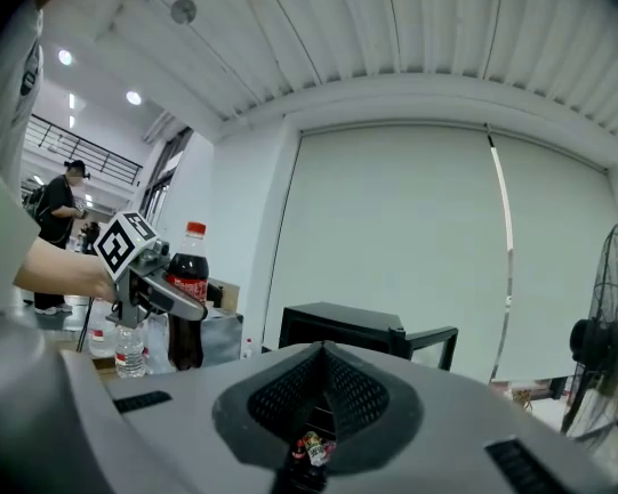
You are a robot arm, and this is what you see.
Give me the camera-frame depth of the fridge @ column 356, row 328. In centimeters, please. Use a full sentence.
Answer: The distance between the lens and the fridge @ column 356, row 328 is 44.1 cm.
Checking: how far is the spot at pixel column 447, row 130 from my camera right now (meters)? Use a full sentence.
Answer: The spot at pixel column 447, row 130 has a depth from the camera of 0.979 m.
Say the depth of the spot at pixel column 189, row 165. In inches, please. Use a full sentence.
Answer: The spot at pixel column 189, row 165 is at a depth of 87.1 in.
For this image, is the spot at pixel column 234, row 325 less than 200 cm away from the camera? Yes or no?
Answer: Yes
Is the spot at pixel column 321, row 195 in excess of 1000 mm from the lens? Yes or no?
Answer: Yes
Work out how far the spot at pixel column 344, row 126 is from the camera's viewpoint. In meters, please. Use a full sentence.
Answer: The z-distance from the camera to the spot at pixel column 344, row 126 is 1.363 m.
